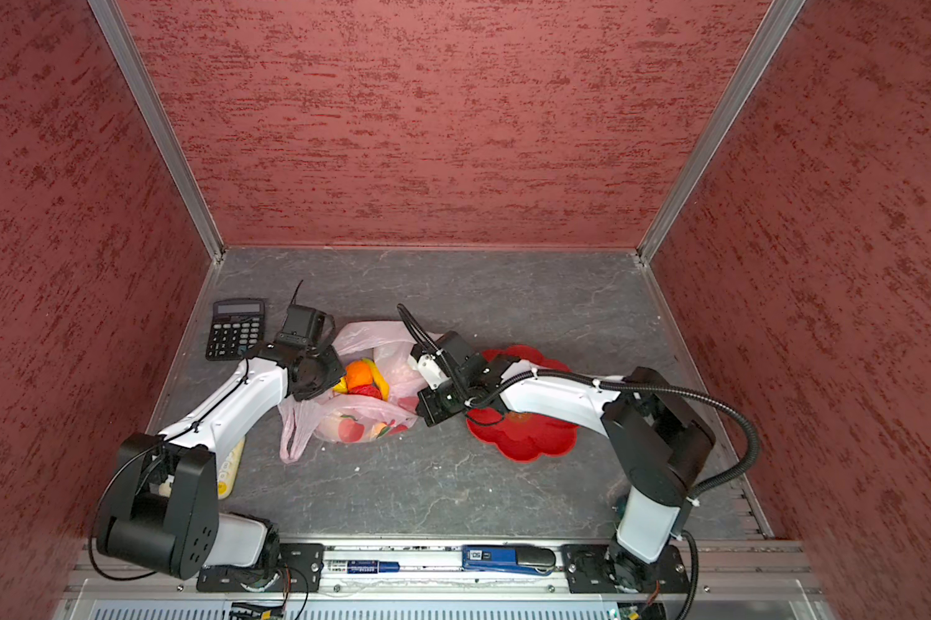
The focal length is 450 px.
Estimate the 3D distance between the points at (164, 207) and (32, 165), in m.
0.360
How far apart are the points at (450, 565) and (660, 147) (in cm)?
97.9
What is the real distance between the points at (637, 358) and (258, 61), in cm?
102.5
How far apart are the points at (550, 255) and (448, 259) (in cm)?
28.4
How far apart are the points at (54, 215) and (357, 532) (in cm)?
72.2
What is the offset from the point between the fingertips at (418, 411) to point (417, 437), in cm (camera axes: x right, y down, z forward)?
-0.2, 5.4, 0.8
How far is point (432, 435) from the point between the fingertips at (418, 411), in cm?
6.0
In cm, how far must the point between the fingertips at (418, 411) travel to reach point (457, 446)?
10.5
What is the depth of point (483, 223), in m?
1.207
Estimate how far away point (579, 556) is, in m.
0.764
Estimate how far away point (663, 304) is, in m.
1.199
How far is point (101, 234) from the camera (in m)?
0.817
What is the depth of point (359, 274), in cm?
118.9
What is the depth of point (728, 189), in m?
0.970
